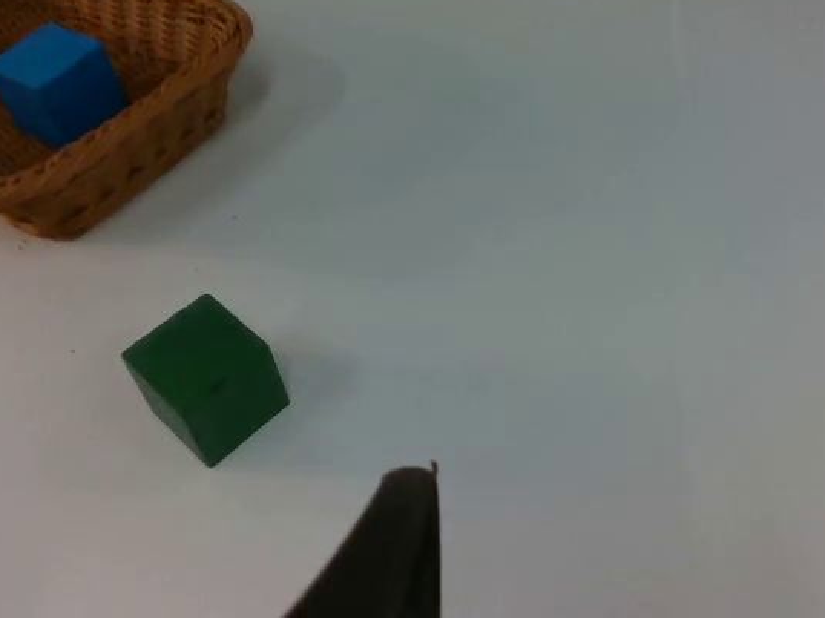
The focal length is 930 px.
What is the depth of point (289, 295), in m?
0.508
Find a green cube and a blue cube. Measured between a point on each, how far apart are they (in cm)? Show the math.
Green cube: pixel (206, 373), depth ≈ 41.6 cm
Blue cube: pixel (59, 88), depth ≈ 54.1 cm
Difference across the image ≈ 19.3 cm
Depth difference = 54.1 − 41.6 = 12.5 cm
Total distance = √(difference across the image² + depth difference²) = √(19.3² + 12.5²) = 23.0 cm
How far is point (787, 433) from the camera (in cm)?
44.2
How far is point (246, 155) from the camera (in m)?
0.583
